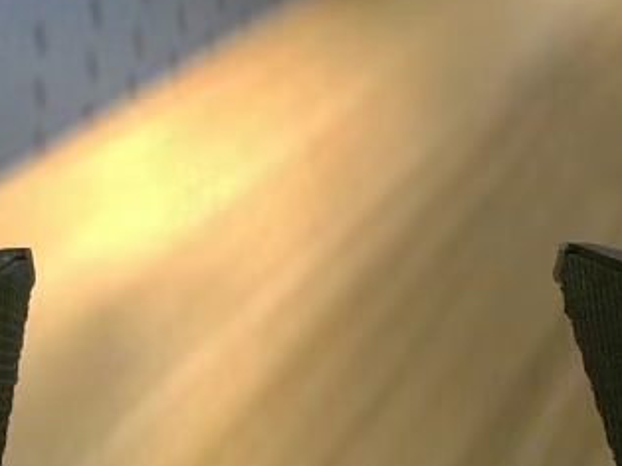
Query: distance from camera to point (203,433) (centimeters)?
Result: 24.1
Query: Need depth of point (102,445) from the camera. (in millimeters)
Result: 230
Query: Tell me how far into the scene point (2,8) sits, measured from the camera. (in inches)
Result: 10.1
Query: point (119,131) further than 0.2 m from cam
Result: Yes
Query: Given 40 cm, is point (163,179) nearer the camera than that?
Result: Yes
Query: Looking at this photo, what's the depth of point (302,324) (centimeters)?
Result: 27.3
